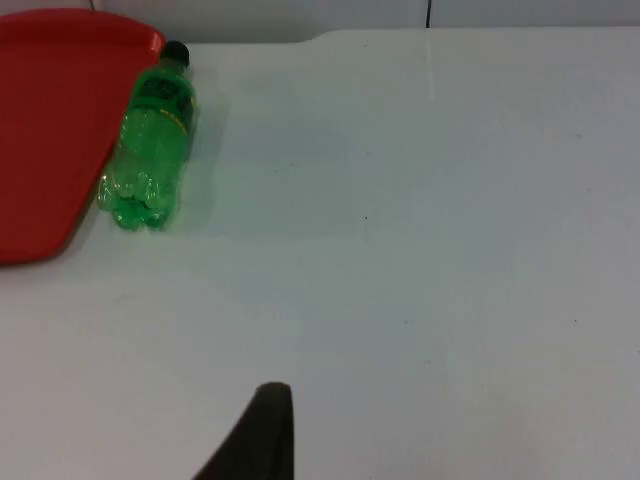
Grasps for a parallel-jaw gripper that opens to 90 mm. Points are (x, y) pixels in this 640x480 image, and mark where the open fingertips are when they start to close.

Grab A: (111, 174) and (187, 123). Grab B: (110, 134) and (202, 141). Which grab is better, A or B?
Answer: B

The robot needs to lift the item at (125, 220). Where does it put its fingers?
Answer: [[111, 144], [198, 142]]

